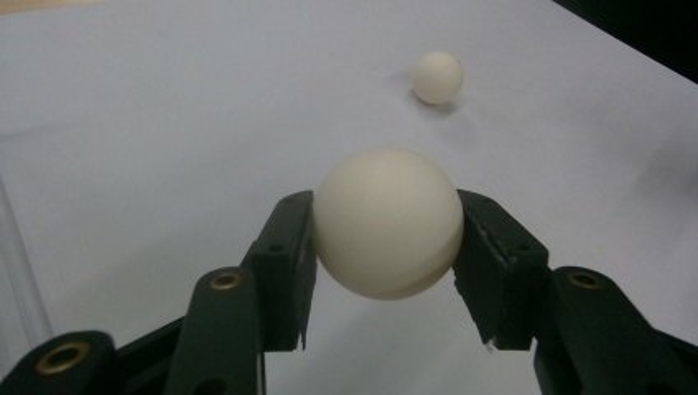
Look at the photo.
Question: Determine whether point x=236, y=320 is located at a distance greater than 5.8 in from the camera. (Y/N)
Answer: N

Question: distance camera point x=158, y=45
Roughly is fine. Tell me briefly.
Answer: The z-distance from the camera to point x=158, y=45 is 11 in.

Question: camera distance: point x=649, y=277 less than point x=488, y=43? (Y/N)
Answer: Y

Question: In this picture, how far from the camera is point x=178, y=106? Roughly is fine. Tell me briefly.
Answer: Point x=178, y=106 has a depth from the camera of 9 in.

Question: Camera-to-point x=641, y=293 range? Roughly is fine. Tell me briefly.
Answer: The distance from the camera to point x=641, y=293 is 9 in.

Question: Give me the depth of point x=591, y=252. Roughly is fine. Tell me briefly.
Answer: In this image, the depth of point x=591, y=252 is roughly 9 in.

Question: How far apart are point x=591, y=252 and point x=178, y=106 in real space, point to point? Roughly is fine. Tell me briefly.
Answer: The direct distance between point x=591, y=252 and point x=178, y=106 works out to 11 in.

